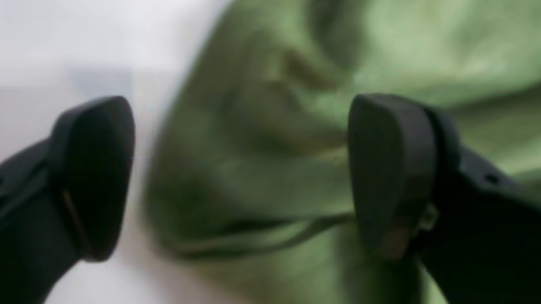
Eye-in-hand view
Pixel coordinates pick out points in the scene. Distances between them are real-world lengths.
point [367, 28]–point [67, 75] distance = 105 mm
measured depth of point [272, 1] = 137 mm
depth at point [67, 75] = 122 mm
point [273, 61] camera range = 135 mm
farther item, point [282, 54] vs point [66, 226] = point [282, 54]
